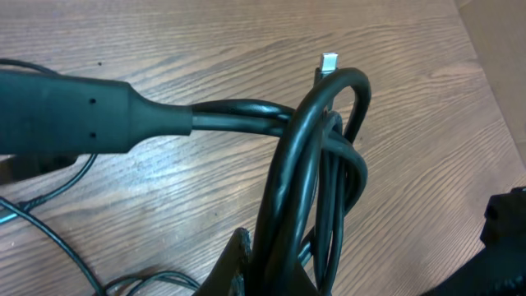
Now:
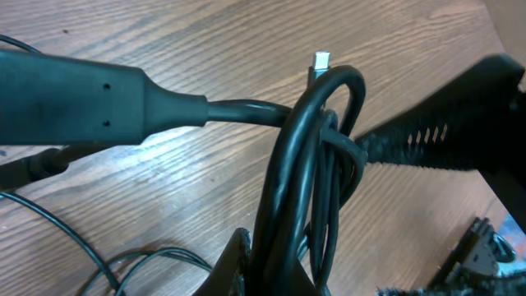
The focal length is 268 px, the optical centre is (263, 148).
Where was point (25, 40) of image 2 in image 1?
[61, 69]
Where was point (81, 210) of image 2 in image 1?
[88, 233]
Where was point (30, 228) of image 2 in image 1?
[37, 247]
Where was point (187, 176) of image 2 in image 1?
[192, 208]
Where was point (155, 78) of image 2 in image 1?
hidden
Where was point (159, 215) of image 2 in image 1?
[160, 244]
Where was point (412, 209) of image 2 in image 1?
[407, 260]
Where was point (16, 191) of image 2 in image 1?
[30, 211]
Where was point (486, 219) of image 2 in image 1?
hidden
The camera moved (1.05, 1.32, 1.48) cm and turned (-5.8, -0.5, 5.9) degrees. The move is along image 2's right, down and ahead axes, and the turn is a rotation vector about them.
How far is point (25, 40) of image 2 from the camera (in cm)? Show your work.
Match in image 1: (61, 69)
Lens distortion: small
With the camera's turn undone = (61, 69) rotated by (5.8, 0.5, -5.9) degrees = (50, 61)
Shift in x = 50 - 25 = 25 px
Pixels from centre = 50 - 263 = -213 px
Depth = (focal length * move right - pixels from centre * move ahead) / shift = (268 * 1.05 - (-213) * 1.48) / 25 = (281.4 - (-315.24)) / 25 = 596.64 / 25 = 23.9 cm
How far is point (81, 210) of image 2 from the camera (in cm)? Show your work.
Match in image 1: (88, 233)
Lens distortion: small
With the camera's turn undone = (88, 233) rotated by (5.8, 0.5, -5.9) degrees = (104, 220)
Shift in x = 104 - 81 = 23 px
Pixels from centre = 104 - 263 = -159 px
Depth = (focal length * move right - pixels from centre * move ahead) / shift = (268 * 1.05 - (-159) * 1.48) / 23 = (281.4 - (-235.32)) / 23 = 516.72 / 23 = 22.5 cm
